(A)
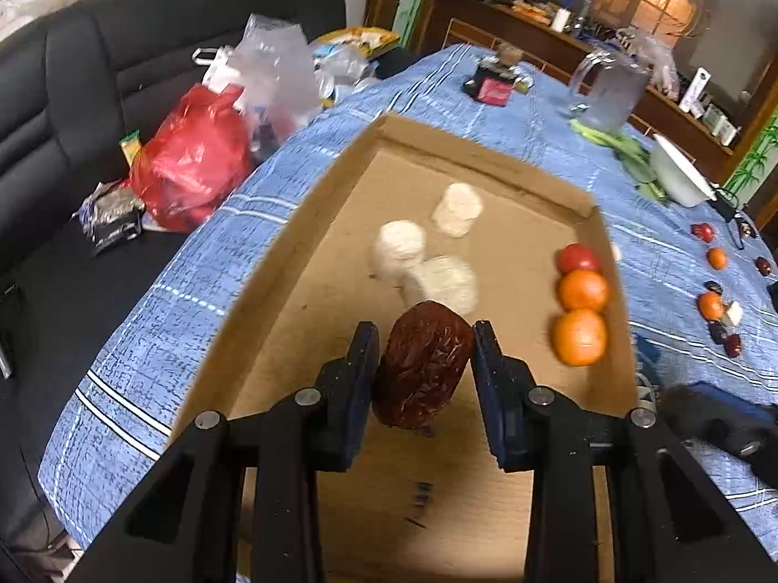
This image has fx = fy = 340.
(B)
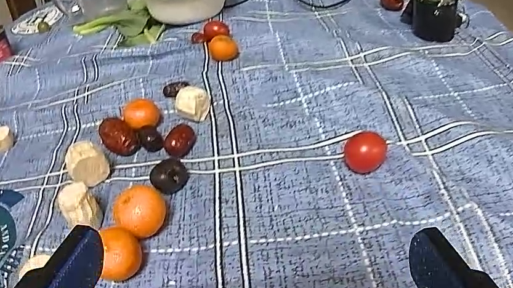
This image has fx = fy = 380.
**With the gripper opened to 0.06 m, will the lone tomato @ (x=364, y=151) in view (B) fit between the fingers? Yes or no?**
Yes

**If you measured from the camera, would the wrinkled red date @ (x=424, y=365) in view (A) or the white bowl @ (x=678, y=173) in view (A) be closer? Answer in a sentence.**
When the wrinkled red date @ (x=424, y=365) in view (A) and the white bowl @ (x=678, y=173) in view (A) are compared by distance to the camera, the closer is the wrinkled red date.

